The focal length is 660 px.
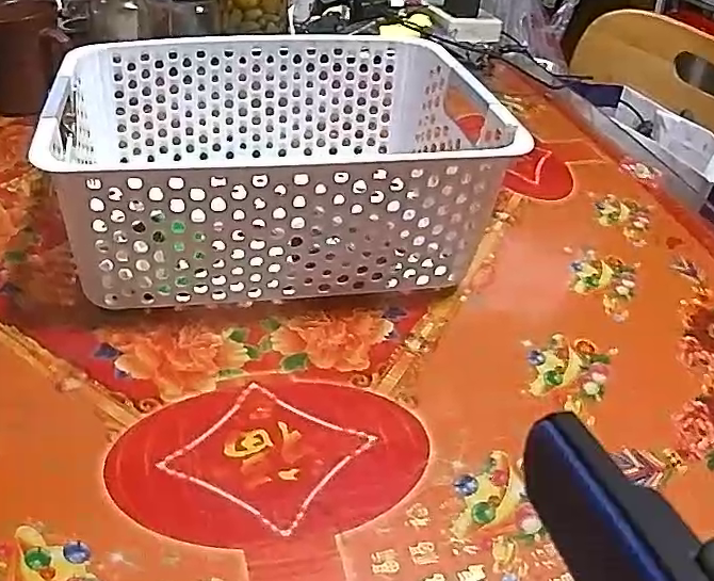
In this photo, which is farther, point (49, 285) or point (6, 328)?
point (49, 285)

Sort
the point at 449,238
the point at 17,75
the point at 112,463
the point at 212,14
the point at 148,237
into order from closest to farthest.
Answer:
the point at 112,463, the point at 148,237, the point at 449,238, the point at 17,75, the point at 212,14

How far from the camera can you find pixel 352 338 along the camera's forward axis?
0.435 meters

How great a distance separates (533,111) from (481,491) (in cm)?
53.7

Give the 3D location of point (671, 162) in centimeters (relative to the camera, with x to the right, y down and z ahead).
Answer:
(39.4, -14.5, 73.4)

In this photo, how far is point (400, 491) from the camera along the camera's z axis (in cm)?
35.0

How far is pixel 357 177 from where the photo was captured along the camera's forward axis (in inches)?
14.56

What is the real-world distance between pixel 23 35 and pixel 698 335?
684 millimetres

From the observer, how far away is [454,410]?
39.7 cm

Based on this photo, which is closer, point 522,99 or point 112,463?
point 112,463

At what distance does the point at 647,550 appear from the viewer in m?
0.080

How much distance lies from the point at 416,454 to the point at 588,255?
26.3 centimetres

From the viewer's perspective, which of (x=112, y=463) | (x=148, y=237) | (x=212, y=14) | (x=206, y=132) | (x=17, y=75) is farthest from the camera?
(x=212, y=14)

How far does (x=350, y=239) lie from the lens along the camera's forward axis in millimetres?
403

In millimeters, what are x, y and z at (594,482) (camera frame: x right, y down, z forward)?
(38, 31, 96)

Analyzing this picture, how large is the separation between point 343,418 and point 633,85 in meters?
0.791

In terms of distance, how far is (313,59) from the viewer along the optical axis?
527 millimetres

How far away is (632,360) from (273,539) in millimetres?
282

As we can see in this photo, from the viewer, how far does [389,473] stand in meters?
0.358

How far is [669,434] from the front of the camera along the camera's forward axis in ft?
1.299

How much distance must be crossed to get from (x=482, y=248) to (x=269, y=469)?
0.869ft

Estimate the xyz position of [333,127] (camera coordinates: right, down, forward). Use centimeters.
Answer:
(-2.0, -14.3, 56.7)
